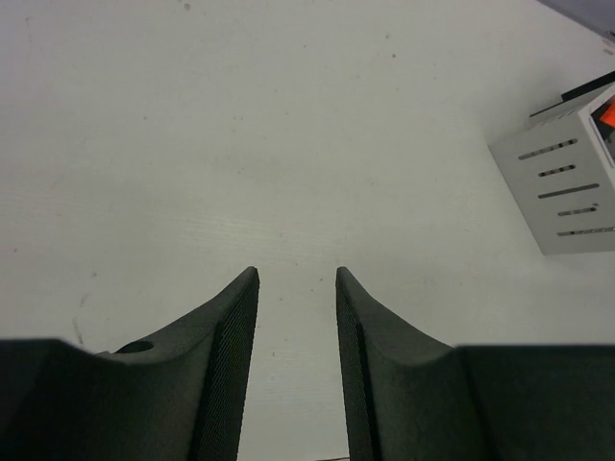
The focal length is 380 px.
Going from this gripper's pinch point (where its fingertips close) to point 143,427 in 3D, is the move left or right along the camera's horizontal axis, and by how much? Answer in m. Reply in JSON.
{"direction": "left", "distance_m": 0.017}

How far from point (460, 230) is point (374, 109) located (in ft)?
0.651

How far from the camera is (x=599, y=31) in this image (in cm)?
74.0

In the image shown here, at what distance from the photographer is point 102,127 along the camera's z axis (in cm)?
34.2

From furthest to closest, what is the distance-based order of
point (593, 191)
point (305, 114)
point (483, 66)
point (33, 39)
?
point (483, 66) > point (593, 191) > point (305, 114) > point (33, 39)

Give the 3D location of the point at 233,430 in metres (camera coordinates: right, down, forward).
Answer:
(-0.022, 0.054, 0.102)

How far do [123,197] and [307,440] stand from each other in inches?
11.90

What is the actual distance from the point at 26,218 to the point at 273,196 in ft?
0.720

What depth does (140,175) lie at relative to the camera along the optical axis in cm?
35.1

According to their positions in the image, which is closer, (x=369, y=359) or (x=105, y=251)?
(x=369, y=359)

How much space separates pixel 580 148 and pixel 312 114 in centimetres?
32.6

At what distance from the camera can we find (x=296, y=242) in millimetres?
407

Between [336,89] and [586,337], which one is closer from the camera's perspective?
[336,89]

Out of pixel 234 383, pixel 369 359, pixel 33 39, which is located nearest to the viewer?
pixel 369 359

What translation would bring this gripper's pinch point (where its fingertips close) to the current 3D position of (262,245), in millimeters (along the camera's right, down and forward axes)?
(-44, -12, 243)

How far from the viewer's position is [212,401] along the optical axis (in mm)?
81

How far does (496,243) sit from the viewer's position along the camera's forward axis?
530mm

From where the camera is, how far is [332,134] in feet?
1.447

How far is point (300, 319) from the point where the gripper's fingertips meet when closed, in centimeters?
25.9

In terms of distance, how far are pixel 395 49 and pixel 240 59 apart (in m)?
0.217

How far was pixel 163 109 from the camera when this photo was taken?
36.6cm

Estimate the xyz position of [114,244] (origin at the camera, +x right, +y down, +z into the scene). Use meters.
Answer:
(-0.179, 0.010, 0.335)

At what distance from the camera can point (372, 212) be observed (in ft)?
1.478

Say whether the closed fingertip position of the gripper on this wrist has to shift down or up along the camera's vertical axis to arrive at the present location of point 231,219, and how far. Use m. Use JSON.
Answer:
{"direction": "up", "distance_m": 0.039}

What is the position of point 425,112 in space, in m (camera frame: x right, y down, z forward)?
(0.151, -0.163, 0.505)

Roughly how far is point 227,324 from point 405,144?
437 millimetres

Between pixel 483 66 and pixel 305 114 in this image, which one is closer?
pixel 305 114
